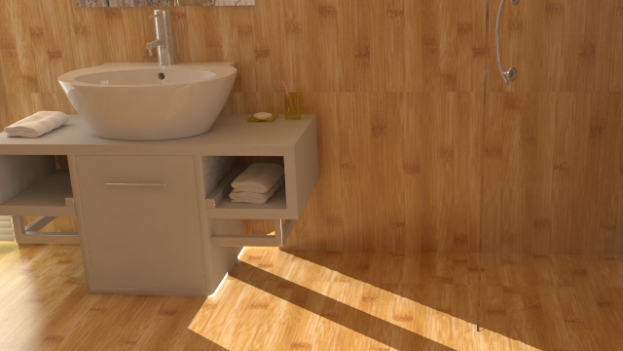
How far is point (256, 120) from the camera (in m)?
3.310
